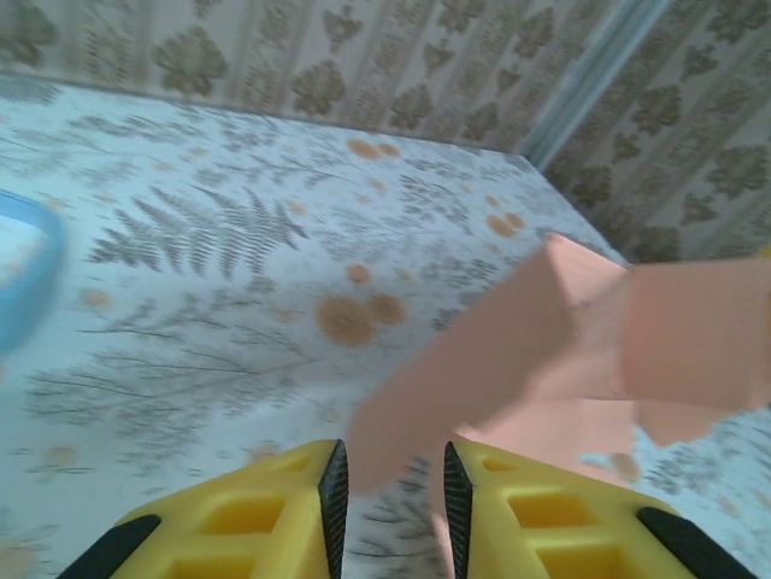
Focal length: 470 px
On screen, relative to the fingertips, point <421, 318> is higher.
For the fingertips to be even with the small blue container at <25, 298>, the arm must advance 12 cm.
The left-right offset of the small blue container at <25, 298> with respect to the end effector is 17 cm to the left.
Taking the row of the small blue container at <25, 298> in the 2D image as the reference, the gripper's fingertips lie below it.
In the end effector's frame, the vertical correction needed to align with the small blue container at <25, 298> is 2 cm down.
